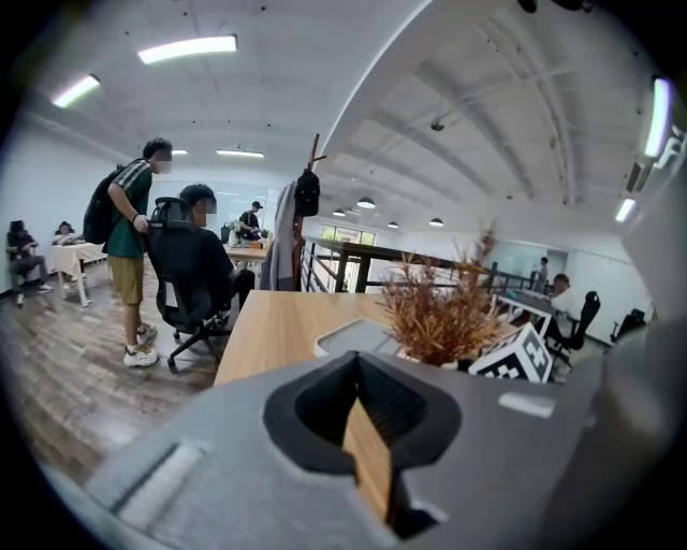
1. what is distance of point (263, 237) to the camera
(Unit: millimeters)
The camera is 2835mm from point (263, 237).
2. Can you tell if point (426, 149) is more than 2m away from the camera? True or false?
True.
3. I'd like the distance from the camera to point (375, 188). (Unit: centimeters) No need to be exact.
It's about 545cm away.
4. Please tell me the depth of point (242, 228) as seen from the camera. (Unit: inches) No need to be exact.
106in from the camera.
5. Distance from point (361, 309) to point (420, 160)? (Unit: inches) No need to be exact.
That's roughly 185in.
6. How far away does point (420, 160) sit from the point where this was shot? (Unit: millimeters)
The camera is 3602mm from point (420, 160).
